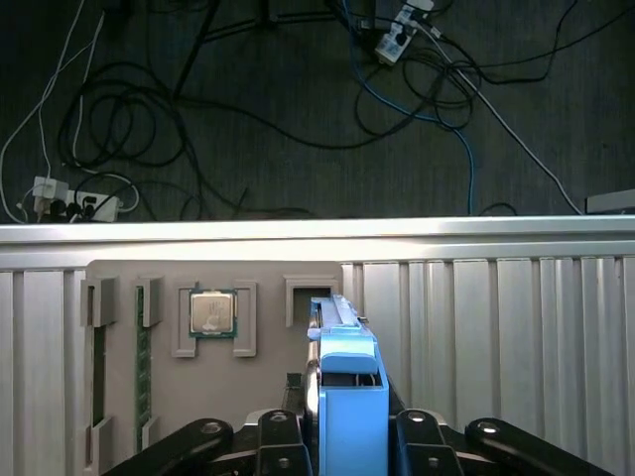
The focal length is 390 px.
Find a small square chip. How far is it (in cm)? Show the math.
Position in the image: (212, 307)
Edge pixels: (212, 291), (212, 336)
Span in the image = 336 − 291 = 45 px
Physical span ≈ 3.6 cm
Depth = focal length × physical span / span in the image = 390 × 3.6 / 45 = 31.2 cm
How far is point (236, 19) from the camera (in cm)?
111.7
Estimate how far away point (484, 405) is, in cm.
33.4
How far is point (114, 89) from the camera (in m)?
1.10
